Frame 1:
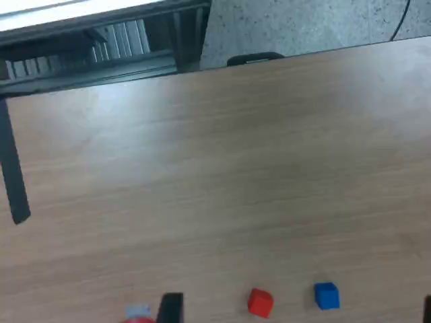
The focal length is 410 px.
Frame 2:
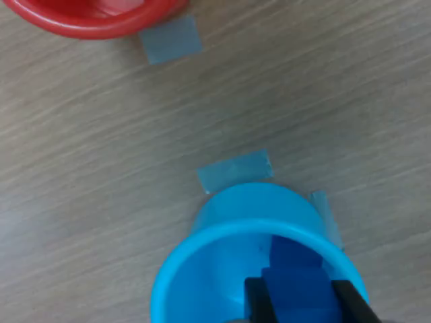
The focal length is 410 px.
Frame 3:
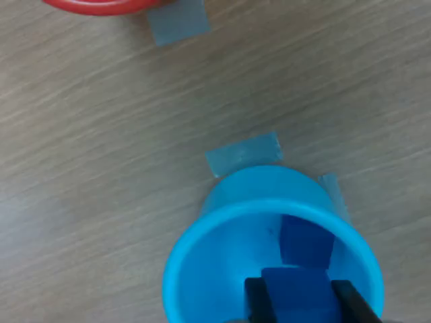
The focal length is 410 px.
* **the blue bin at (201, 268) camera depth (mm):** 233
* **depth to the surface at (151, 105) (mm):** 241
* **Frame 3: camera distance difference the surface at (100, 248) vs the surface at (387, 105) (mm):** 49
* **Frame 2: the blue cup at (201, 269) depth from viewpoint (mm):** 250
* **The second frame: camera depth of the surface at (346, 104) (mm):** 229
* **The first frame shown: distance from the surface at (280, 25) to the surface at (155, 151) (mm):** 853
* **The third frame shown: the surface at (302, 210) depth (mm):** 172
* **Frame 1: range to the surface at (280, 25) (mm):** 1238
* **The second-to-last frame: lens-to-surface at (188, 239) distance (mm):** 183
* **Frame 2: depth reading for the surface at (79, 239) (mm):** 273
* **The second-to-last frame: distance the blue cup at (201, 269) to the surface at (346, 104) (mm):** 128
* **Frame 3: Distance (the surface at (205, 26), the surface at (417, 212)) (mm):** 163
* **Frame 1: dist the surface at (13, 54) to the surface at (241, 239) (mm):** 633
